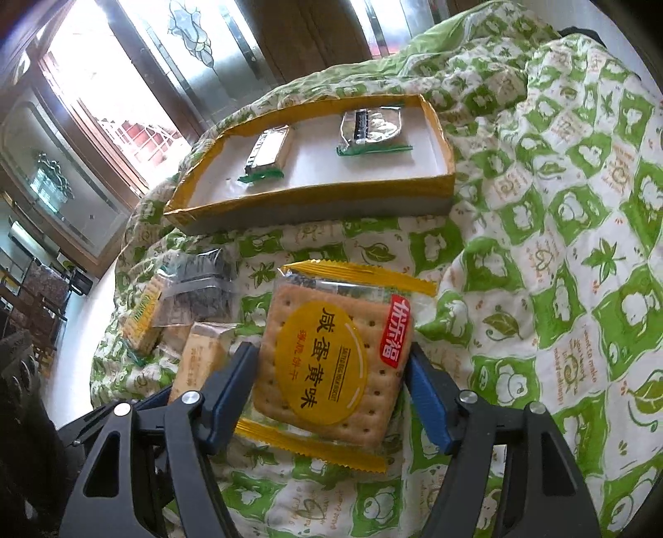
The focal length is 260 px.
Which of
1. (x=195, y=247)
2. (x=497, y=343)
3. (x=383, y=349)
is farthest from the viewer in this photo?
(x=195, y=247)

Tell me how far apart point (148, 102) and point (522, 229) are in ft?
14.810

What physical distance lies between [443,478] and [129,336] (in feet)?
0.993

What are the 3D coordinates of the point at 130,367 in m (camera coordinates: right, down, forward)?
(-0.212, 0.096, 0.198)

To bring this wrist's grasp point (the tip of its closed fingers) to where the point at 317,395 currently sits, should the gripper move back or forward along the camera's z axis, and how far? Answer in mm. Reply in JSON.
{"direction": "back", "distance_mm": 25}

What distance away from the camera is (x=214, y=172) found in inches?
12.20

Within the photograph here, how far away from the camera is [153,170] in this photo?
2766 mm

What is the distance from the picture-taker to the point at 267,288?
0.652 ft

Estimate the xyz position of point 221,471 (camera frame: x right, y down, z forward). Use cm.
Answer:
(-7.9, 14.2, 13.3)

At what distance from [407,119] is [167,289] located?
12.73 inches

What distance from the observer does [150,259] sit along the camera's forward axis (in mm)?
289

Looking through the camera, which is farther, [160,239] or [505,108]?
[160,239]

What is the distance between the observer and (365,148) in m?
0.239

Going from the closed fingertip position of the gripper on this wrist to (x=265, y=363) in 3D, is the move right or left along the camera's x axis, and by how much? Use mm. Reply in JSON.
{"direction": "left", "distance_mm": 31}

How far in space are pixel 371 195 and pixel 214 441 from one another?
0.176 m

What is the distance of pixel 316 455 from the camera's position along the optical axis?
0.342ft

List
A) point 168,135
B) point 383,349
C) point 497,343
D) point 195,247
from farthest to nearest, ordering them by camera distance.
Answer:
point 168,135, point 195,247, point 497,343, point 383,349

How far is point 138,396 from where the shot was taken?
0.597 feet

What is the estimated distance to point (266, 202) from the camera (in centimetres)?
19.7

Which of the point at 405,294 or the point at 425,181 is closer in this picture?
the point at 405,294

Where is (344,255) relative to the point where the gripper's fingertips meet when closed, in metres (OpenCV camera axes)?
(0.010, -0.055, 0.068)

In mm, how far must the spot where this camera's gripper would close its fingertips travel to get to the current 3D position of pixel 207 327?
95

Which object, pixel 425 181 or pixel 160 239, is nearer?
pixel 425 181

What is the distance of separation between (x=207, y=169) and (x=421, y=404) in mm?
361

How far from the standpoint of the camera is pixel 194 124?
3.432 feet

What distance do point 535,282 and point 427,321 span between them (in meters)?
0.084

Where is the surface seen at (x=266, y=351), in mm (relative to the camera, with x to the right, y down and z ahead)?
(-30, 34, 114)
